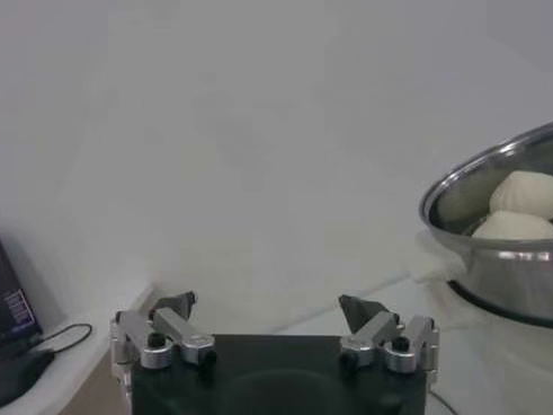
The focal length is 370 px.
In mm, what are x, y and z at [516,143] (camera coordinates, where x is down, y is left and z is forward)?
(-77, -290, 468)

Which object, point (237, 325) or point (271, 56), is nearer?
point (271, 56)

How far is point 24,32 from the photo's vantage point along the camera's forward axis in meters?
0.693

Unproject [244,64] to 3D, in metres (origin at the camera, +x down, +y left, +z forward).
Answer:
(-0.257, 0.058, 0.672)

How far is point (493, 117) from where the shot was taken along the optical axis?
652mm

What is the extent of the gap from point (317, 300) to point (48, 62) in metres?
0.704

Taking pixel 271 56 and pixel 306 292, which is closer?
pixel 271 56

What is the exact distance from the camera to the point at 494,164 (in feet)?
1.537

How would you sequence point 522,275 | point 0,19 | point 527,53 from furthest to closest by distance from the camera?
point 0,19, point 527,53, point 522,275

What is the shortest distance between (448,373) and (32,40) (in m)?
0.902

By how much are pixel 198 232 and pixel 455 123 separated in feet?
1.665

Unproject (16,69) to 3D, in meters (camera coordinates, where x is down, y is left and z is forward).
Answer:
(-0.275, 0.519, 0.706)

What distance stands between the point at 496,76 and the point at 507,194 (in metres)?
0.298

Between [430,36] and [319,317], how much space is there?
21.12 inches

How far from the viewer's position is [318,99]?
673 millimetres

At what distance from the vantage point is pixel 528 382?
34.5 cm

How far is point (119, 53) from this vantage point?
0.687 metres

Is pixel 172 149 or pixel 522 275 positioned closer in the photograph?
pixel 522 275

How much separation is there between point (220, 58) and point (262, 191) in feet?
0.835

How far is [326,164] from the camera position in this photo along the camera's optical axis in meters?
0.691

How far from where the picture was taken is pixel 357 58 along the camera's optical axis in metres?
0.654

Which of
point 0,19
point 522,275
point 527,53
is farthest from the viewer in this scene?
point 0,19

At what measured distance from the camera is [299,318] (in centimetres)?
74.6
